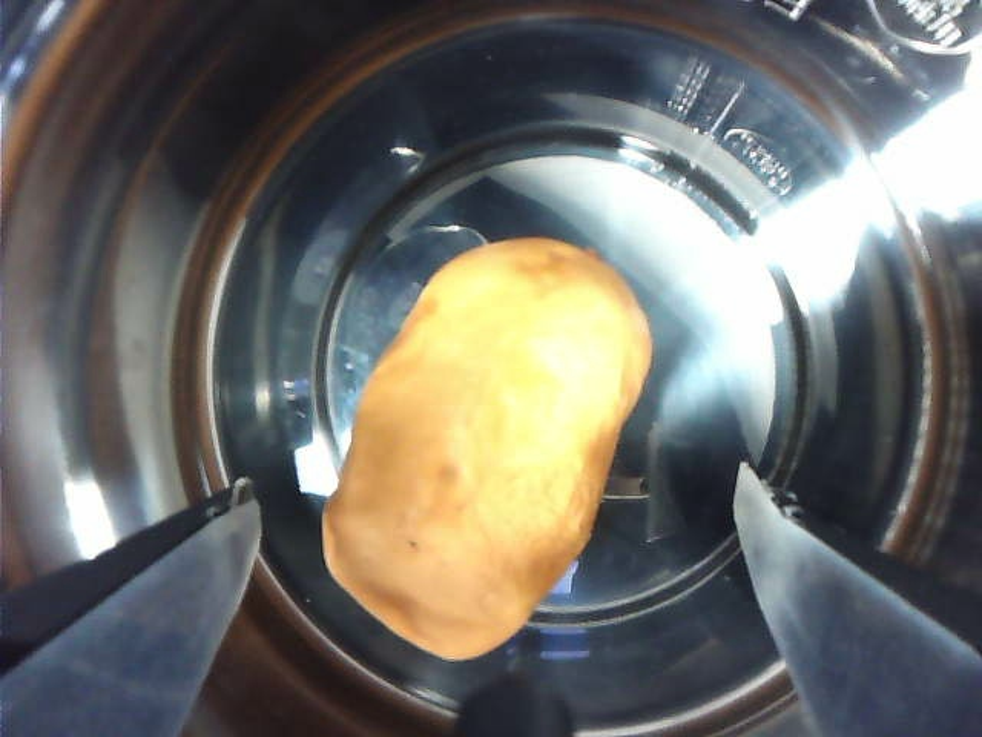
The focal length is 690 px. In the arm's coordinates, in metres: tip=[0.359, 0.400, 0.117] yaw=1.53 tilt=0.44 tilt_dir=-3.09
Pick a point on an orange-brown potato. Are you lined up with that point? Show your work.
Orange-brown potato: at (493, 444)
Spot straight below the gripper: (502, 500)
Offset right in the picture ≈ -0.001 m
Offset up in the picture ≈ 0.011 m
Picture right, in the arm's axes = (cos(yaw), sin(yaw)) = (cos(1.53), sin(1.53)) = (0.041, 0.999)
Picture up, in the arm's axes = (-sin(yaw), cos(yaw)) = (-0.999, 0.041)
Move = offset right × picture right + offset up × picture up = -0.001 × (0.041, 0.999) + 0.011 × (-0.999, 0.041) = (-0.011, -0.001) m
Goal = tip + move = (0.359, 0.400) + (-0.011, -0.001) = (0.348, 0.399) m
Distance to move = √((-0.011)² + (-0.001)²) = 0.011 m
Lined up (within 0.02 m)? 0.011 < 0.02, so yes
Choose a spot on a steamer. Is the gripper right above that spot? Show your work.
Steamer: at (138, 307)
Spot straight below the gripper: (502, 500)
Offset right in the picture ≈ -0.087 m
Offset up in the picture ≈ 0.040 m
Picture right, in the arm's axes = (cos(yaw), sin(yaw)) = (cos(1.53), sin(1.53)) = (0.041, 0.999)
Picture up, in the arm's axes = (-sin(yaw), cos(yaw)) = (-0.999, 0.041)
Move = offset right × picture right + offset up × picture up = -0.087 × (0.041, 0.999) + 0.040 × (-0.999, 0.041) = (-0.044, -0.085) m
Goal = tip + move = (0.359, 0.400) + (-0.044, -0.085) = (0.315, 0.315) m
Distance to move = √((-0.044)² + (-0.085)²) = 0.096 m
Lined up (within 0.02 m)? 0.096 ≥ 0.02, so no
